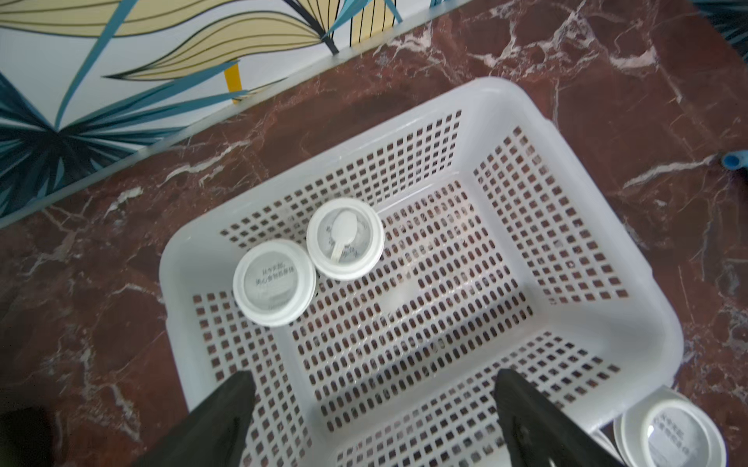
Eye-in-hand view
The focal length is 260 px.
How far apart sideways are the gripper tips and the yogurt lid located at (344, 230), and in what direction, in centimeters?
left 3 centimeters

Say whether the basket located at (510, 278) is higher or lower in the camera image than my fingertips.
higher

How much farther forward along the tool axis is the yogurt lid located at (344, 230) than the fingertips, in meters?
0.15 meters

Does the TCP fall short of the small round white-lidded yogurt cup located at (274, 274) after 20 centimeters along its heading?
no

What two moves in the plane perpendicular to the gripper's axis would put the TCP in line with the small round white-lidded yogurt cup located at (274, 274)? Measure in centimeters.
left 9 centimeters, then down 5 centimeters

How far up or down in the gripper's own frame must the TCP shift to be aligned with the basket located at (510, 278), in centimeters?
down 9 centimeters

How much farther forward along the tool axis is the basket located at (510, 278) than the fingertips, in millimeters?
184 millimeters

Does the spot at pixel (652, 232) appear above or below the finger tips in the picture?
above

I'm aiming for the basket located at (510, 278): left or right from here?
right

